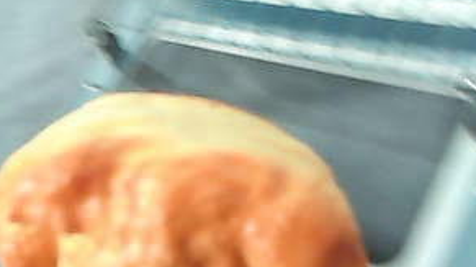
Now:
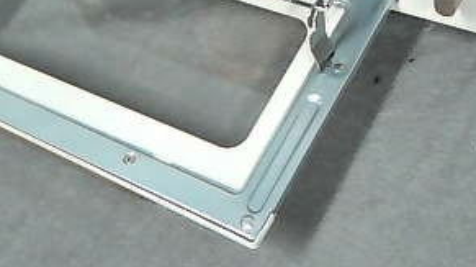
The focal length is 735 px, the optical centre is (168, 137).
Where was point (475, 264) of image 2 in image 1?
out of view
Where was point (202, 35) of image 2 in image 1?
[351, 121]
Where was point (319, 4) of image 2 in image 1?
[475, 76]
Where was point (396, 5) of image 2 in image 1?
out of view
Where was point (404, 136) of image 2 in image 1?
out of view
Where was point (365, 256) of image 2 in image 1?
out of view
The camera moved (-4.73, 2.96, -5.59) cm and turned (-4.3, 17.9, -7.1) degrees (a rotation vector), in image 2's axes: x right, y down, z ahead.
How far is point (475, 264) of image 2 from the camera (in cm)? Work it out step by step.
In image 1: out of view, so can't triangulate
Depth ≈ 35.9 cm
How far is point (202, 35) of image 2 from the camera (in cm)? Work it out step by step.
In image 1: (351, 121)
Lens distortion: small
With the camera's turn undone = (351, 121) rotated by (4.3, -17.9, 7.1) degrees = (122, 75)
Parallax in x = 122 - 202 = -80 px
Pixels from centre = 122 - 168 = -46 px
Depth = (focal length * move right - pixels from centre * move ahead) / parallax = (735 * (-4.73) - (-46) * (-5.59)) / (-80) = (-3476.55 - 257.14) / (-80) = -3733.69 / (-80) = 46.7 cm
